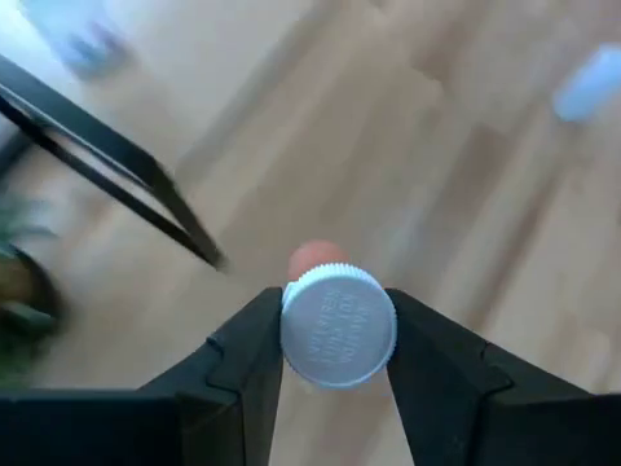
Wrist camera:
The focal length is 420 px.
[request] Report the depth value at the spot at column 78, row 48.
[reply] 20.7 cm
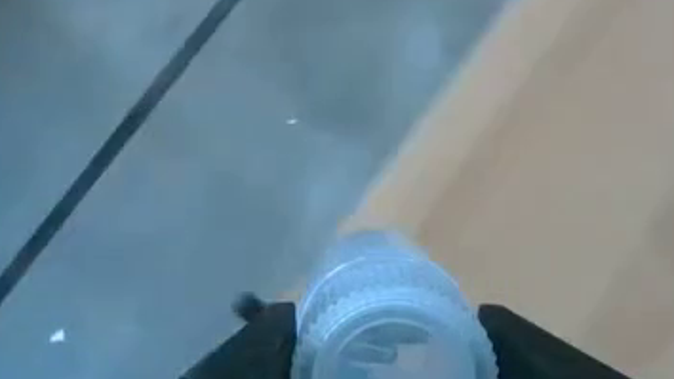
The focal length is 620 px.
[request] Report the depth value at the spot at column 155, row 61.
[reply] 191.9 cm
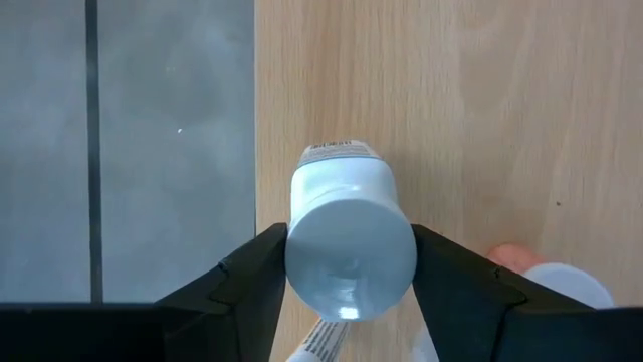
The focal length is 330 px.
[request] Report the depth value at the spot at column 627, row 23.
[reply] 14.2 cm
